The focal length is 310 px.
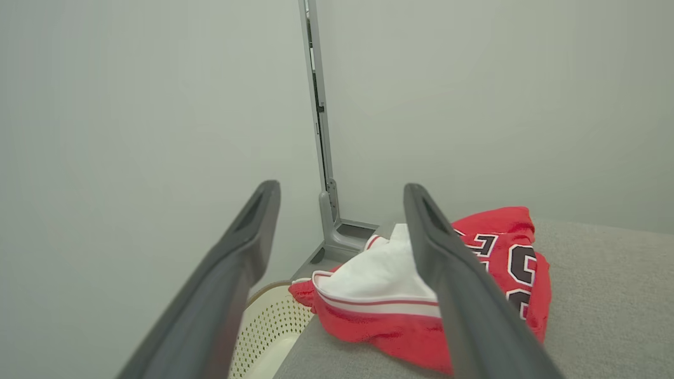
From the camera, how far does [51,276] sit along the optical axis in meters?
0.385

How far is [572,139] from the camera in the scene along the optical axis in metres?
0.734

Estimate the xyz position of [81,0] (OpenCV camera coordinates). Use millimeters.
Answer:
(-331, -245, 370)

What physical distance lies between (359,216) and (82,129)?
2.794 feet

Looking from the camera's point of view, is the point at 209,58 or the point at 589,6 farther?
the point at 589,6

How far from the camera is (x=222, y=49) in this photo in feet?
1.915

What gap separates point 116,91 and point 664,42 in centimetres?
100.7

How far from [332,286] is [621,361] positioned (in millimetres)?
273

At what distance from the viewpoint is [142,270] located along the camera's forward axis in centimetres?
49.3

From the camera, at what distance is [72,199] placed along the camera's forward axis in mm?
397

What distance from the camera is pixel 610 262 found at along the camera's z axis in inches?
15.41

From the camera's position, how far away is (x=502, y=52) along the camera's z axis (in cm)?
72.6

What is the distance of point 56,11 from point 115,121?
0.488 ft

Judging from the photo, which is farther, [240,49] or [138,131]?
[240,49]

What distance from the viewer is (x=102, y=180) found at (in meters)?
0.428

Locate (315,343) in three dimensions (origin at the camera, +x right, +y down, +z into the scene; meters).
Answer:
(-0.024, 0.173, 0.353)

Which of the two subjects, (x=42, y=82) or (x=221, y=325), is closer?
(x=221, y=325)
